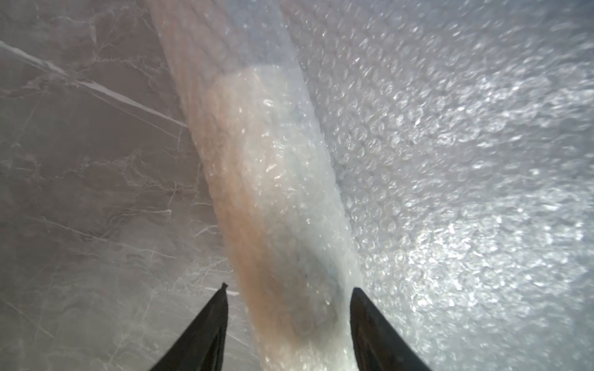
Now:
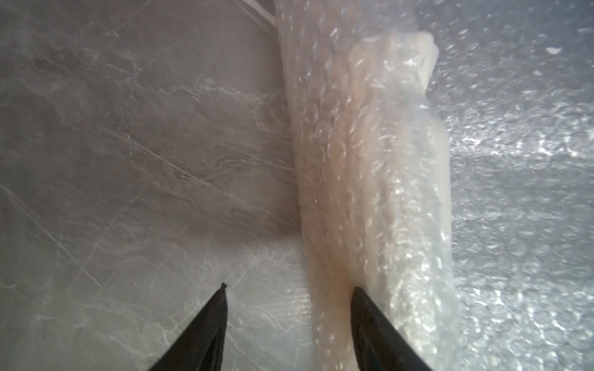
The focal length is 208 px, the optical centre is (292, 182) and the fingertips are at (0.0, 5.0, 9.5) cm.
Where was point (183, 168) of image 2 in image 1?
[86, 231]
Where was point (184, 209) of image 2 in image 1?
[94, 263]
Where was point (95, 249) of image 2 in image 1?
[43, 310]
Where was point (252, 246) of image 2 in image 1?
[149, 281]
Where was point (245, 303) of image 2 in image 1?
[156, 329]
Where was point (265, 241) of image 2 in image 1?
[157, 275]
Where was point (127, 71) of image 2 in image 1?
[31, 169]
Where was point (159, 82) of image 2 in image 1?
[53, 171]
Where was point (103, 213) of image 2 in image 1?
[41, 281]
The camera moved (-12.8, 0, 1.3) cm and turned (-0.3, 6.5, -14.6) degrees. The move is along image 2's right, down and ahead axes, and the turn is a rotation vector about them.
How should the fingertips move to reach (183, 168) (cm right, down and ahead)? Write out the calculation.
Match in image 1: (86, 231)
Lens distortion: small
Corrected for the turn = (86, 231) rotated by (0.3, -6.5, 14.6) degrees = (27, 172)
Shift in x = 27 - 183 = -156 px
Pixels from centre = 27 - 292 = -265 px
Depth = (focal length × move right - pixels from centre × move ahead) / shift = (208 × (-12.8) - (-265) × 1.3) / (-156) = (-2662.4 - (-344.5)) / (-156) = -2317.9 / (-156) = 14.9 cm
Right of the camera = (x - centre x) × depth / focal length = (183 - 292) × 14.9 / 208 = -7.8 cm
Down from the camera = (y - centre y) × depth / focal length = (168 - 182) × 14.9 / 208 = -1.0 cm
Offset = (right, down, depth) - fingertips = (-7.8, -1.0, 14.9) - (0.0, 5.0, 9.5) = (-7.8, -6.0, 5.4) cm
Between the fingers? no
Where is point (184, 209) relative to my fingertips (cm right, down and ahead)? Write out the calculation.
Match in image 1: (94, 263)
Lens distortion: small
Corrected for the turn = (94, 263) rotated by (0.3, -6.5, 14.6) degrees = (27, 210)
Shift in x = 27 - 184 = -157 px
Pixels from centre = 27 - 292 = -265 px
Depth = (focal length × move right - pixels from centre × move ahead) / shift = (208 × (-12.8) - (-265) × 1.3) / (-157) = (-2662.4 - (-344.5)) / (-157) = -2317.9 / (-157) = 14.8 cm
Right of the camera = (x - centre x) × depth / focal length = (184 - 292) × 14.8 / 208 = -7.7 cm
Down from the camera = (y - centre y) × depth / focal length = (209 - 182) × 14.8 / 208 = 1.9 cm
Offset = (right, down, depth) - fingertips = (-7.7, 1.9, 14.8) - (0.0, 5.0, 9.5) = (-7.7, -3.1, 5.3) cm
Between the fingers? no
